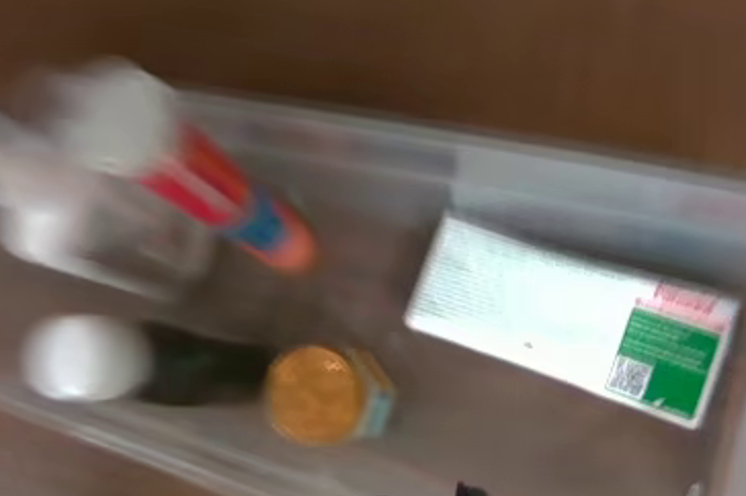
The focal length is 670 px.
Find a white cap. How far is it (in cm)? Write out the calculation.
Position in the image: (87, 355)
Endpoints: (87, 316), (87, 400)
Span in the image = 400 − 316 = 84 px
Physical span ≈ 2.9 cm
Depth = focal length × physical span ÷ span in the image = 670 × 2.9 ÷ 84 = 23.1 cm
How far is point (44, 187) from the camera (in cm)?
25.4
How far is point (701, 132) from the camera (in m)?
0.300
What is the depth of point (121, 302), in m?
0.360
